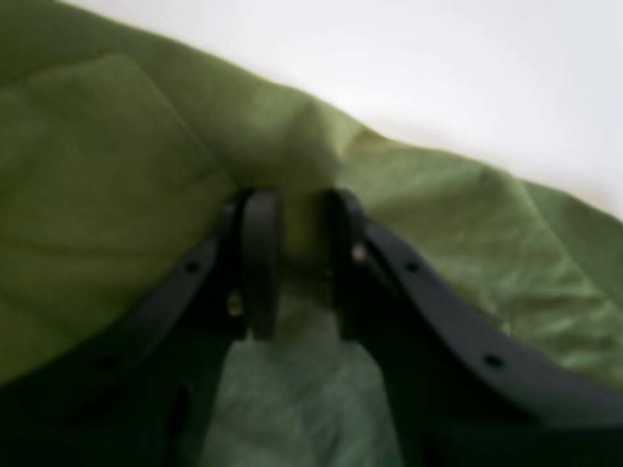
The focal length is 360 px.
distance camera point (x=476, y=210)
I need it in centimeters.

12.8

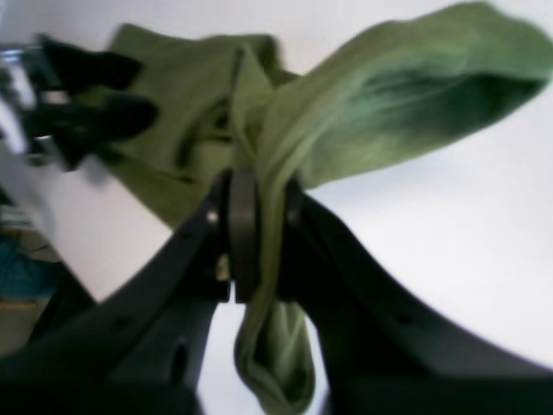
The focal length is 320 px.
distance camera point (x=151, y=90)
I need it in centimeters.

32.0

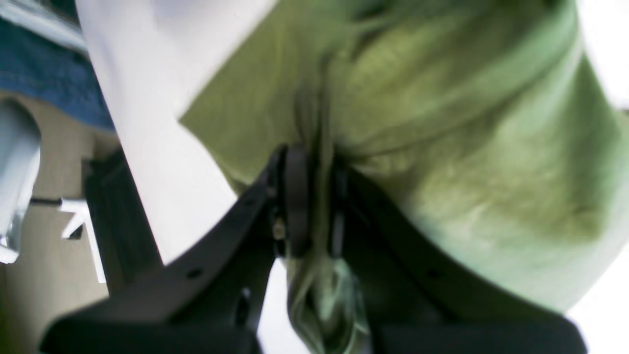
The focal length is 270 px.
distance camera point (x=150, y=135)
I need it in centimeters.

26.6

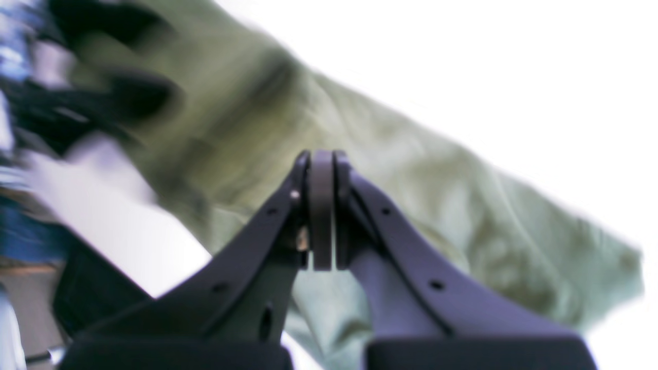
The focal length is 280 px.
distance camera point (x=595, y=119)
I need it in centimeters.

16.6

